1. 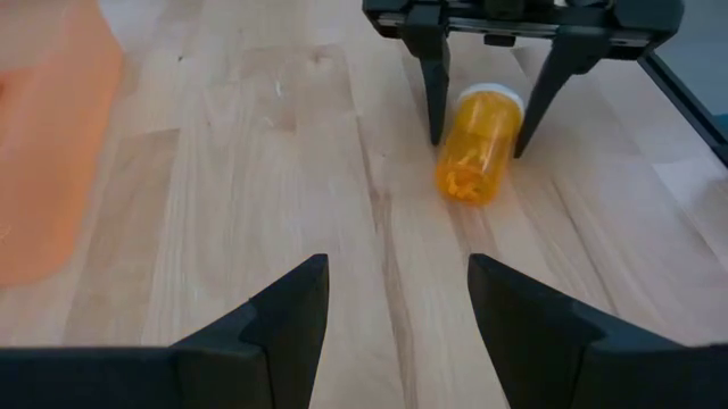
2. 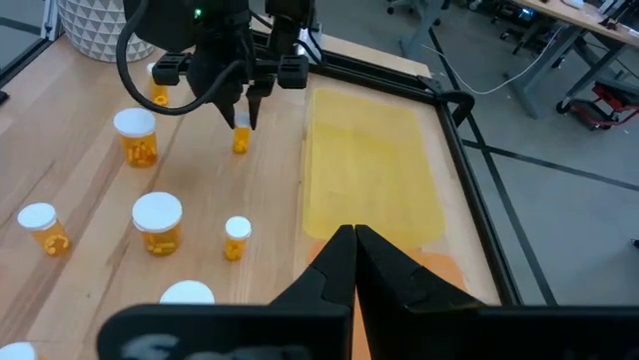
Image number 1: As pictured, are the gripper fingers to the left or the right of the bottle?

Left.

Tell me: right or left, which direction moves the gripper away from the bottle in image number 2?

Right.

